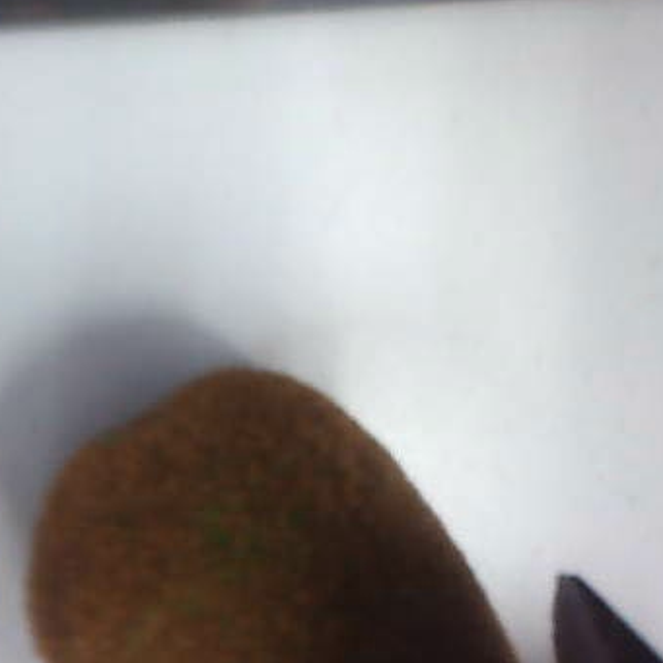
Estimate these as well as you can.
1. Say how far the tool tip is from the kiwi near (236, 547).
I'd put it at 0.5 cm.
